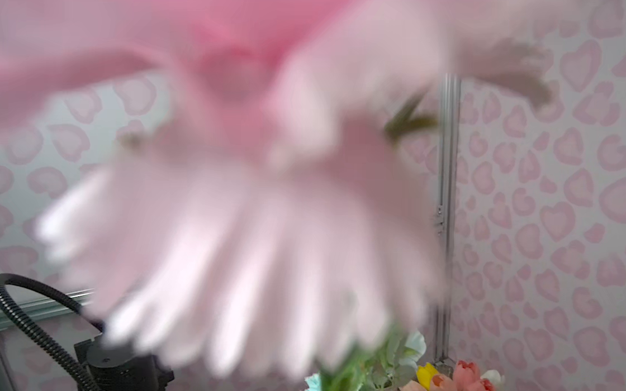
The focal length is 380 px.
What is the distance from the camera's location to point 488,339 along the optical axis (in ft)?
3.00

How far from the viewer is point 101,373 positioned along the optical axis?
34.2 centimetres

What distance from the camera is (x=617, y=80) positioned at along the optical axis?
622 millimetres

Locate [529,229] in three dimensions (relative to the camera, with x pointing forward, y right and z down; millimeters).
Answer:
(785, 465, 70)

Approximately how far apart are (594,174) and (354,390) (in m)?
0.77

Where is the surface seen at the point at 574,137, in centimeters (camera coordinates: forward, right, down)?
(69.0, 48.1, -9.5)

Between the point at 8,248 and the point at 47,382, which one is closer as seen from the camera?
the point at 8,248

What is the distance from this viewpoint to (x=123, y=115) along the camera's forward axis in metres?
0.73

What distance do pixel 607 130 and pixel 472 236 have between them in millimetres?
374

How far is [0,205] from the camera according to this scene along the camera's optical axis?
67.5 centimetres

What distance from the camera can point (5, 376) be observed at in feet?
2.26

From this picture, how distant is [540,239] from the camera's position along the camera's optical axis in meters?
0.76

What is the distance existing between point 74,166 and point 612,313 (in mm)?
1005

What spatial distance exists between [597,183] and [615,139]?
0.07m

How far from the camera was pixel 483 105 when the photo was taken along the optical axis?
876 mm

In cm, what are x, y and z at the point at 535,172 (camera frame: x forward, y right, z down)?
(76.8, 45.8, -4.1)

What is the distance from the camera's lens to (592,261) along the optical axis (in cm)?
66.8

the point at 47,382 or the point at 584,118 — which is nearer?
the point at 584,118

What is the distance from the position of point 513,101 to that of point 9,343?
1.09 meters

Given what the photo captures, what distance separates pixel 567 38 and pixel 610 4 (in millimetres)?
76
